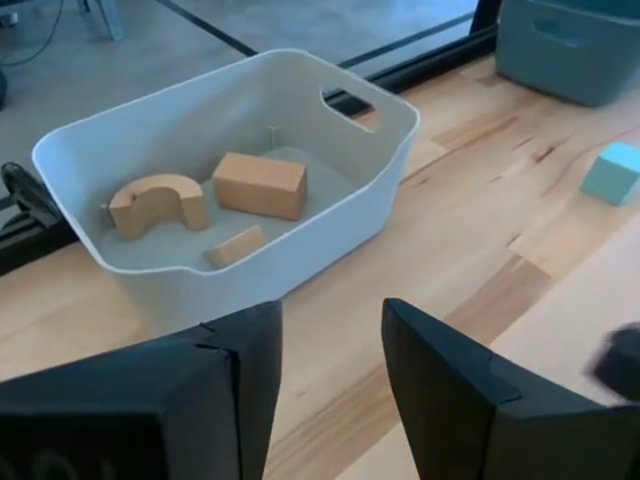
In this shot, which object is closer to the gripper's fingertips, the cyan cube at (620, 168) or the tan wooden block at (262, 184)?
tan wooden block
Picture the gripper moving 20 centimetres forward the way it points: would its fingertips end up past the teal bin at (582, 47)? (Y/N)
N
Taking the teal bin at (582, 47) as the fixed target, in which direction, right or left, must the tan wooden block at (262, 184) travel within the frame?
right
The gripper should steer clear of the teal bin at (582, 47). Does that mean moving down or up in the image?
down
